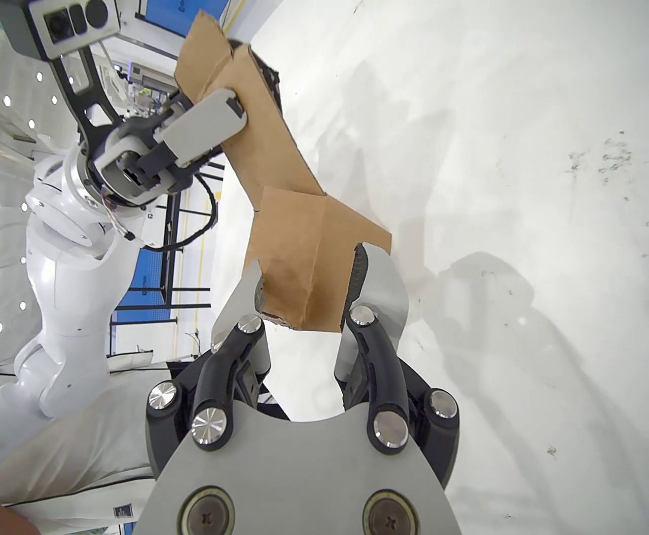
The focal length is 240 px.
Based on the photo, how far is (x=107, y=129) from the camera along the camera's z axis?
7.26 inches

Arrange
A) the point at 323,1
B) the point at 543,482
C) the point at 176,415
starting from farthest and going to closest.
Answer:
the point at 323,1 > the point at 543,482 > the point at 176,415

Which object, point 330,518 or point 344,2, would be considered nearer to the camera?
point 330,518

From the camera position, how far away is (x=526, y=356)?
0.390ft

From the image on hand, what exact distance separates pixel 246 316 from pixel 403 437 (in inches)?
2.49

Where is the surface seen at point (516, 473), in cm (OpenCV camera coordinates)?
(11.0, 10.8, 11.7)

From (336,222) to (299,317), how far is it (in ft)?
0.18

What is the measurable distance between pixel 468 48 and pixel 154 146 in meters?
0.21

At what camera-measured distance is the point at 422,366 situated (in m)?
0.17

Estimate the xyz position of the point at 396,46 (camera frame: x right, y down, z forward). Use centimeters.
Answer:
(7.3, -18.3, 18.9)

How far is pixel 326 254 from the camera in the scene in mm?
132

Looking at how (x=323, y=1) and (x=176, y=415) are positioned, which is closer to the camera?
(x=176, y=415)

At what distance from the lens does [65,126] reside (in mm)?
3603

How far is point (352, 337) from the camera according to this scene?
0.08 m

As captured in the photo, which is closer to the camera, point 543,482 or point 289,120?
point 543,482

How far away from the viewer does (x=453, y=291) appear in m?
0.15

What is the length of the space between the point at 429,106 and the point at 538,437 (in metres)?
0.21

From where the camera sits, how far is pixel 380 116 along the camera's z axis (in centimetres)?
20.3

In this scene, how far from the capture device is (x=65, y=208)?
0.705 feet

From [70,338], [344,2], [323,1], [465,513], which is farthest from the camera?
[70,338]

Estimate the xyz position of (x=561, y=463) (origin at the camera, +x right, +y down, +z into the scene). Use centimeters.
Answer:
(12.2, 9.3, 10.2)

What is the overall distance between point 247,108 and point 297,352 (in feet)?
0.82

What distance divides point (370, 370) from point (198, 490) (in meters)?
0.05
